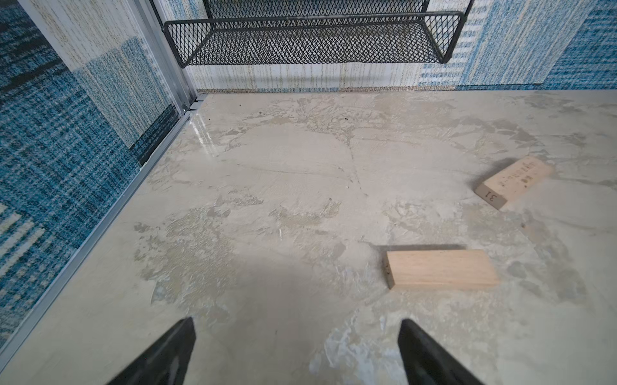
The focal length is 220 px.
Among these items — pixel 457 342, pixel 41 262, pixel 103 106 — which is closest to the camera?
pixel 457 342

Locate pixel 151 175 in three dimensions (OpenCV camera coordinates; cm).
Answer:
(-18.4, -1.3, 27.6)

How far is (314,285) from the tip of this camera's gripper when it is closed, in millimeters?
88

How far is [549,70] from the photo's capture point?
349mm

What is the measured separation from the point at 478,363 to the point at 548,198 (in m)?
0.17

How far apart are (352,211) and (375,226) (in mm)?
26

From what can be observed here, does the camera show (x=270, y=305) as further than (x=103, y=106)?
No

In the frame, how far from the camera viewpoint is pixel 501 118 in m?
0.29

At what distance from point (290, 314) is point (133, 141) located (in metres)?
0.35

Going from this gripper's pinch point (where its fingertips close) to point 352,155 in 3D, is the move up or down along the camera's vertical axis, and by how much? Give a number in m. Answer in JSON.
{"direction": "up", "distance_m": 0.087}

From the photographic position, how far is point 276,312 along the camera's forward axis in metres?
0.17

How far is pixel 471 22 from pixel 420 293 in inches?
14.91

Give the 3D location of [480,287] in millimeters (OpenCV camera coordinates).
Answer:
(137, 71, 160)

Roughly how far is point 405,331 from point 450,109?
0.34 meters

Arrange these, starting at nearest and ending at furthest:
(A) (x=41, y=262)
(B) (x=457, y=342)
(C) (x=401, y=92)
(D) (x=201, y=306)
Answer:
(B) (x=457, y=342) < (D) (x=201, y=306) < (A) (x=41, y=262) < (C) (x=401, y=92)

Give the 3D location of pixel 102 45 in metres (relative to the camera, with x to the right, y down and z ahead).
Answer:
(-0.261, -0.177, 0.291)

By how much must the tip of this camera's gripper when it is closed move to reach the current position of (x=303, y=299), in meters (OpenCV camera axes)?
(0.007, 0.034, 0.077)

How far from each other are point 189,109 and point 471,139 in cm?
45.5

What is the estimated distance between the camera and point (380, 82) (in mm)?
386

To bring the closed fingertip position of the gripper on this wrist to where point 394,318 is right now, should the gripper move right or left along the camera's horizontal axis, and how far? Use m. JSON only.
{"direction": "right", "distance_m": 0.073}

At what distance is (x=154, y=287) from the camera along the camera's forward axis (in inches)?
7.33

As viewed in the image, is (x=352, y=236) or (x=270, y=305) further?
(x=352, y=236)

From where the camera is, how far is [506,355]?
141mm

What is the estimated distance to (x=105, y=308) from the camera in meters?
0.18

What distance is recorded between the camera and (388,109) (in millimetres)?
328

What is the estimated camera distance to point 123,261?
0.668 ft

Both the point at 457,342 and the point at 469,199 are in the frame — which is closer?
the point at 457,342
